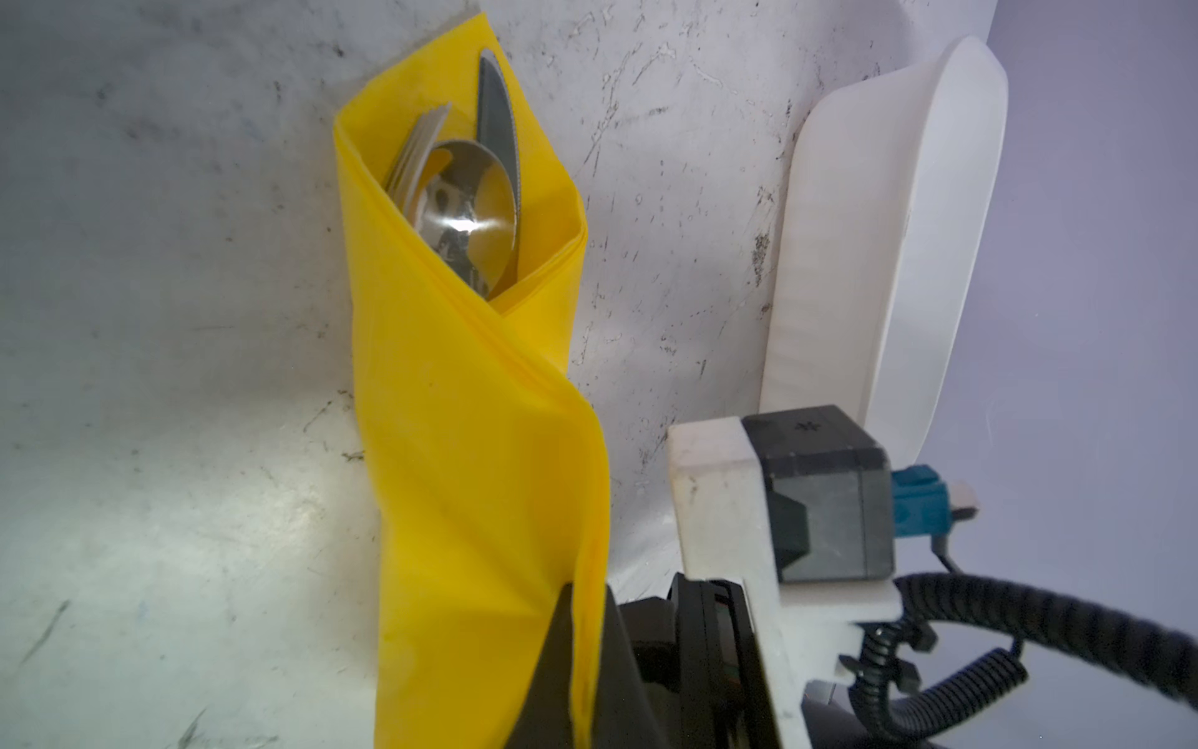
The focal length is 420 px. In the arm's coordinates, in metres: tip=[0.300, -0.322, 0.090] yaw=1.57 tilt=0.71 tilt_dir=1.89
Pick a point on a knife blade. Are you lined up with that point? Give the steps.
Knife blade: at (500, 110)
Where the gripper would land if lowered straight down: (452, 480)
Gap right in the image ≈ 0.019 m
Gap up in the image ≈ 0.110 m
Image right, in the arm's axes = (cos(yaw), sin(yaw)) = (cos(1.57), sin(1.57)) = (0.001, 1.000)
Image up, in the arm's axes = (-sin(yaw), cos(yaw)) = (-1.000, 0.001)
Move = gap right × image right + gap up × image up = 0.019 × (0.001, 1.000) + 0.110 × (-1.000, 0.001) = (-0.110, 0.019) m
Goal = tip + move = (0.300, -0.322) + (-0.110, 0.019) = (0.190, -0.303) m
Distance to move = √((-0.110)² + 0.019²) = 0.112 m
Lined up (within 0.02 m)? 0.112 ≥ 0.02, so no
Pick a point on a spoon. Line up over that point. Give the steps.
Spoon: at (463, 208)
Where the gripper would land if lowered straight down: (452, 480)
Gap right in the image ≈ 0.004 m
Gap up in the image ≈ 0.084 m
Image right, in the arm's axes = (cos(yaw), sin(yaw)) = (cos(1.57), sin(1.57)) = (0.001, 1.000)
Image up, in the arm's axes = (-sin(yaw), cos(yaw)) = (-1.000, 0.001)
Move = gap right × image right + gap up × image up = 0.004 × (0.001, 1.000) + 0.084 × (-1.000, 0.001) = (-0.084, 0.004) m
Goal = tip + move = (0.300, -0.322) + (-0.084, 0.004) = (0.216, -0.318) m
Distance to move = √((-0.084)² + 0.004²) = 0.084 m
Lined up to begin with (within 0.02 m)? 0.084 ≥ 0.02, so no
